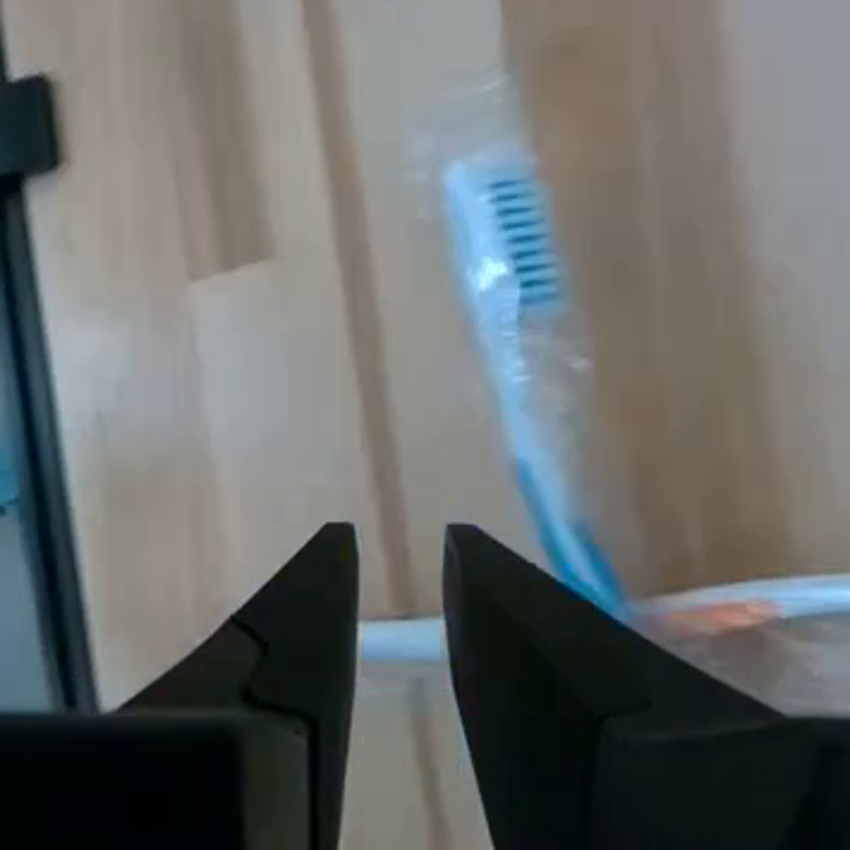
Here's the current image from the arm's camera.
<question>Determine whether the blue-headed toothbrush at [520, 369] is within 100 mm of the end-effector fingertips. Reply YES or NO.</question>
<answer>YES</answer>
